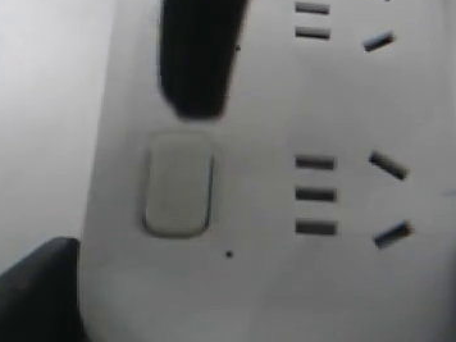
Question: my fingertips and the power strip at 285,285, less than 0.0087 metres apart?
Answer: No.

